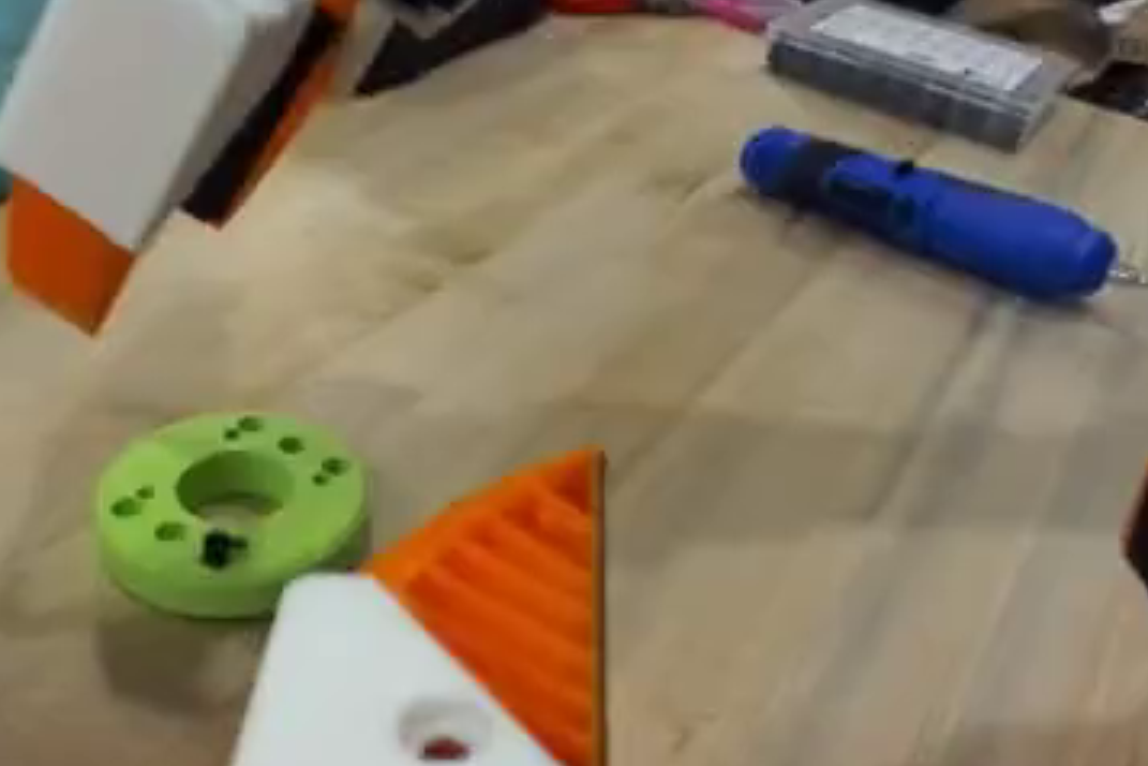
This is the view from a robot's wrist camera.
Tell me how wide the green spool at <236, 490> is. Answer in inches.

3.3

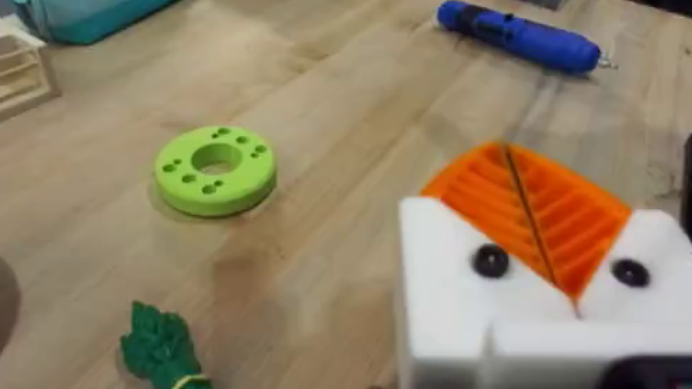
Tell me how wide the blue cylindrical electric screwdriver is. Answer in inches.

1.6

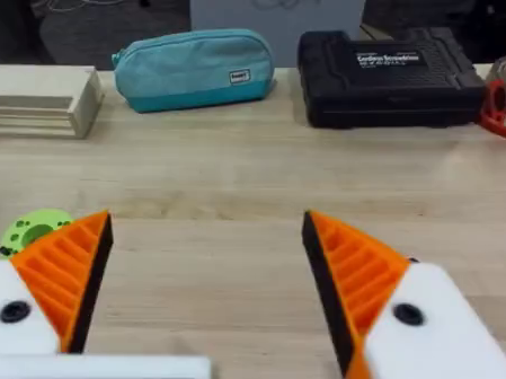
Tell me how wide the teal pouch is. Answer in inches.

4.2

